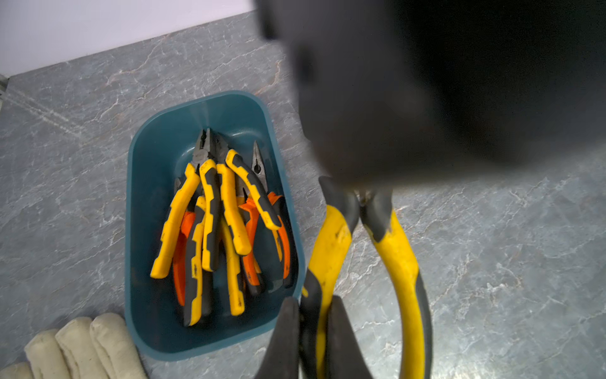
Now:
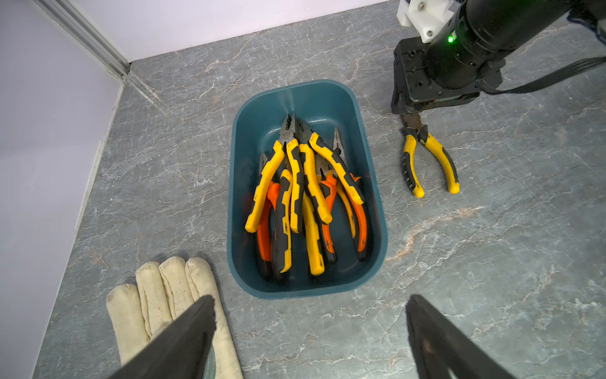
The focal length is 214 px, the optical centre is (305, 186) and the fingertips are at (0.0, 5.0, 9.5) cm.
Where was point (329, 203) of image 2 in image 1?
[250, 229]
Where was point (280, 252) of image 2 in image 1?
[188, 302]
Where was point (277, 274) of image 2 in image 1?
[188, 327]
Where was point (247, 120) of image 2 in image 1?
[150, 144]
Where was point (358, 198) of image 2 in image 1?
[272, 225]
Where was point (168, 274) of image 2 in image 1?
[68, 342]
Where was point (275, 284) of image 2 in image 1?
[198, 330]
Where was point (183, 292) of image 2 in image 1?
[89, 361]
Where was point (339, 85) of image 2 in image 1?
[250, 97]
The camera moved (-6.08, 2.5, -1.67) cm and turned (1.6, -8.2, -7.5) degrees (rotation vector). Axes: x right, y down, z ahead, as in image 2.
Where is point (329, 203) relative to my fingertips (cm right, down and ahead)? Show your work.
Same point in image 1: (250, 229)
Lens distortion: small
Corrected for the turn = (250, 229) rotated by (-1.6, 8.2, 7.5) degrees = (276, 229)
Disparity in x = 276 - 329 = -53 px
Pixels from centre = 276 - 305 = -29 px
Depth = (focal length * move right - pixels from centre * move ahead) / disparity = (214 * (-6.08) - (-29) * (-1.67)) / (-53) = (-1301.12 - 48.43) / (-53) = -1349.55 / (-53) = 25.5 cm
Right of the camera = (x - centre x) * depth / focal length = (329 - 305) * 25.5 / 214 = 2.9 cm
Down from the camera = (y - centre y) * depth / focal length = (203 - 186) * 25.5 / 214 = 2.0 cm
Offset = (right, down, depth) - fingertips = (2.9, 2.0, 25.5) - (0.0, 5.0, 9.5) = (2.9, -3.0, 16.0) cm
Between the fingers? no
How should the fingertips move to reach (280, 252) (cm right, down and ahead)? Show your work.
Same point in image 1: (188, 302)
Lens distortion: small
Corrected for the turn = (188, 302) rotated by (-1.6, 8.2, 7.5) degrees = (210, 288)
Disparity in x = 210 - 280 = -70 px
Pixels from centre = 210 - 305 = -95 px
Depth = (focal length * move right - pixels from centre * move ahead) / disparity = (214 * (-6.08) - (-95) * (-1.67)) / (-70) = (-1301.12 - 158.65) / (-70) = -1459.77 / (-70) = 20.9 cm
Right of the camera: about -2.4 cm
Down from the camera: about 6.1 cm
Offset = (right, down, depth) - fingertips = (-2.4, 6.1, 20.9) - (0.0, 5.0, 9.5) = (-2.4, 1.1, 11.4) cm
Between the fingers? no
